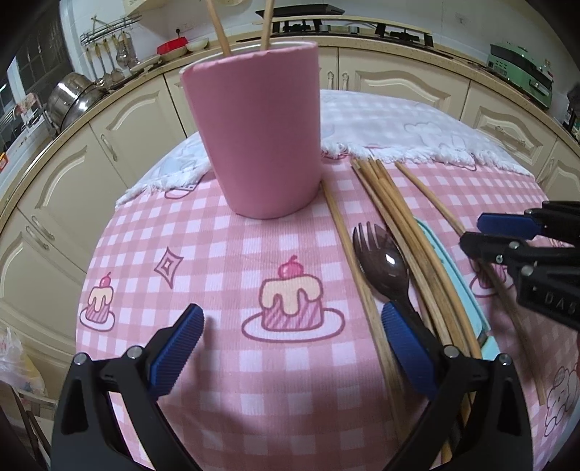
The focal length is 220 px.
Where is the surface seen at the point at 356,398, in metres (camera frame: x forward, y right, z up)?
(0.089, 0.032, -0.078)

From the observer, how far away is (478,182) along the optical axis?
166 millimetres

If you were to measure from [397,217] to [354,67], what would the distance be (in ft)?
2.09

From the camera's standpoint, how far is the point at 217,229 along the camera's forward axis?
0.16 meters

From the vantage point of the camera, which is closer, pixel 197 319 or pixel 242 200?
pixel 197 319

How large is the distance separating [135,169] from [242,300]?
1038 millimetres

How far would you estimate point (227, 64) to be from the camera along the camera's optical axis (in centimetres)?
7.1

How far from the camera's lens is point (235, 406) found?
0.297 ft

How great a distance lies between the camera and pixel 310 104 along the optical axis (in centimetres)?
10.6

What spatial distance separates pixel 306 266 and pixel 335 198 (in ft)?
0.20

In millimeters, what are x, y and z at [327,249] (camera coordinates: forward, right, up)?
(140, 22, -4)

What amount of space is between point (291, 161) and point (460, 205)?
148 mm

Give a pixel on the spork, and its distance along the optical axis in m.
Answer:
[384,267], 0.116 m

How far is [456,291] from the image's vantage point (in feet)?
0.34

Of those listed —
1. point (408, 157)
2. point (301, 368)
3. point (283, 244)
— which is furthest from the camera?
point (408, 157)

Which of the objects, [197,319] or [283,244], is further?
[283,244]

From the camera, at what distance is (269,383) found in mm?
98

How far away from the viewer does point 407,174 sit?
0.17m
